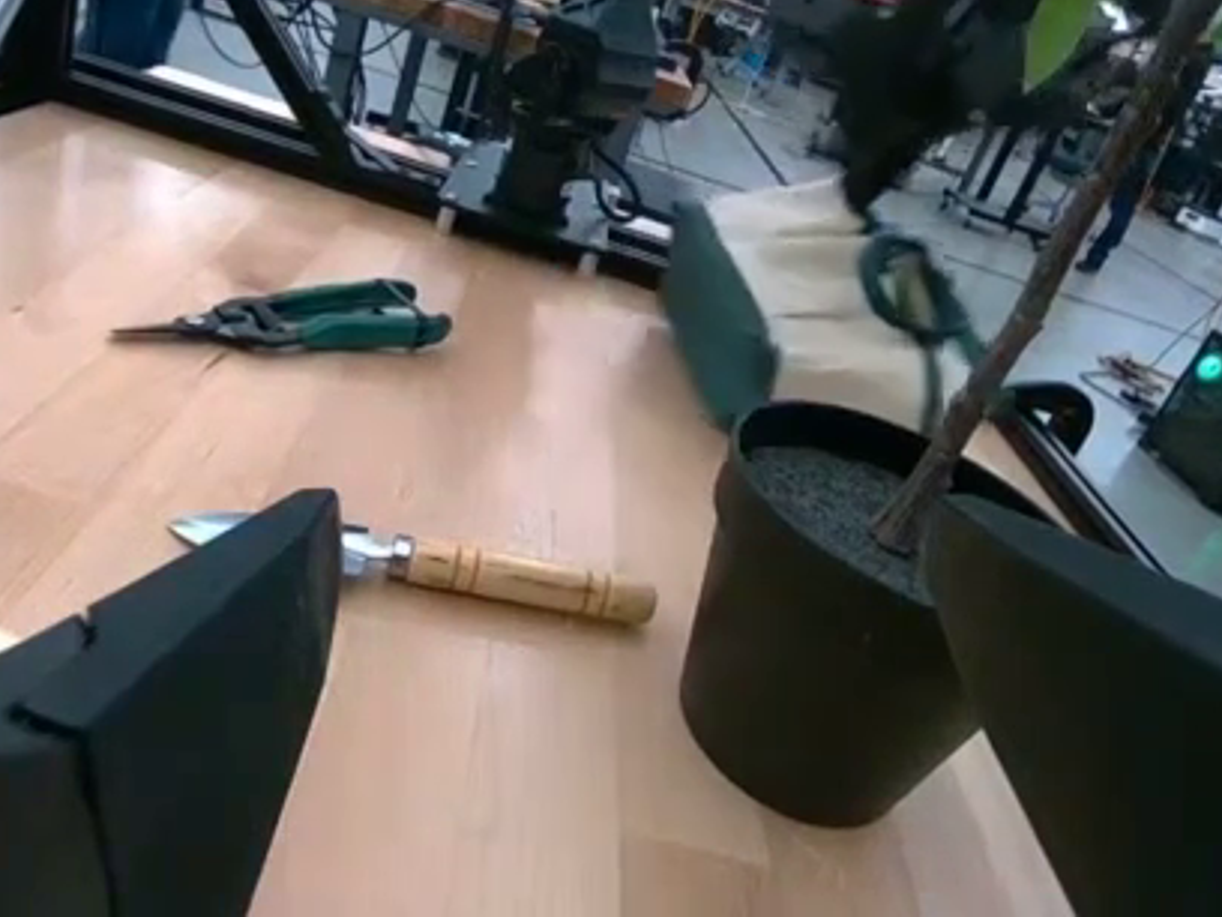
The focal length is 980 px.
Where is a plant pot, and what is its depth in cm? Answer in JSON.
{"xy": [822, 696], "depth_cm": 27.6}
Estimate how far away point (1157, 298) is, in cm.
442.6
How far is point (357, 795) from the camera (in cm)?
25.9
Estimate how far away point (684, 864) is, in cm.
27.2
